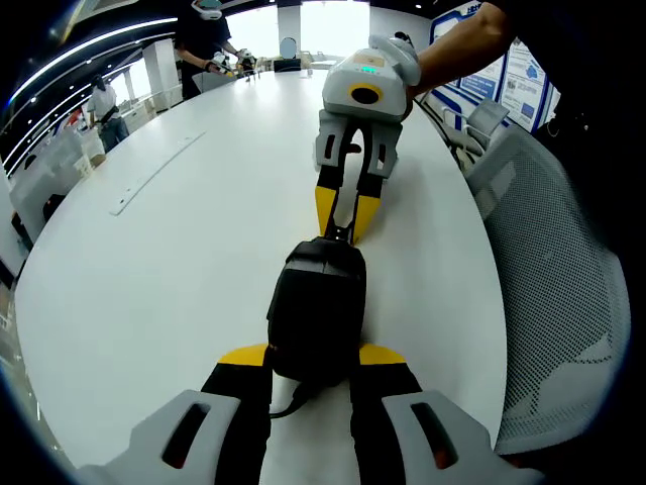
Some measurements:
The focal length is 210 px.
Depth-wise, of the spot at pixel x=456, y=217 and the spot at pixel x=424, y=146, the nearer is the spot at pixel x=456, y=217.
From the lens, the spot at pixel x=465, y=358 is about 14 cm away.
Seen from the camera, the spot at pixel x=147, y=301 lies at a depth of 17 cm.
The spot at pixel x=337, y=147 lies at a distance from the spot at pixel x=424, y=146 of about 30 cm.
